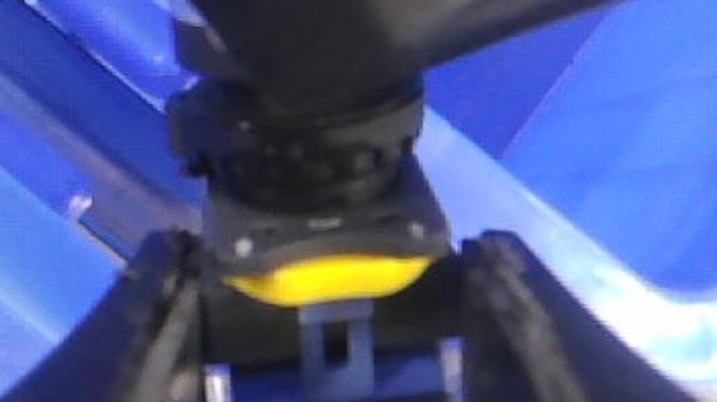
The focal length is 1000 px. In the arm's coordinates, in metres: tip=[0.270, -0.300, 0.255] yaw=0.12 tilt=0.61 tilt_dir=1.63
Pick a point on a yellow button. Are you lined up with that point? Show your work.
Yellow button: pixel (325, 278)
Going straight down, the gripper lands at: (322, 363)
Gap right in the picture ≈ 0.000 m
Gap up in the picture ≈ 0.009 m
Picture right, in the arm's axes = (cos(yaw), sin(yaw)) = (cos(0.12), sin(0.12)) = (0.993, 0.120)
Picture up, in the arm's axes = (-sin(yaw), cos(yaw)) = (-0.120, 0.993)
Move = gap right × picture right + gap up × picture up = 0.000 × (0.993, 0.120) + 0.009 × (-0.120, 0.993) = (-0.001, 0.009) m
New position = tip + move = (0.270, -0.300) + (-0.001, 0.009) = (0.269, -0.291) m
Distance to move = √((-0.001)² + 0.009²) = 0.009 m
Lined up (within 0.02 m)? 0.009 < 0.02, so yes
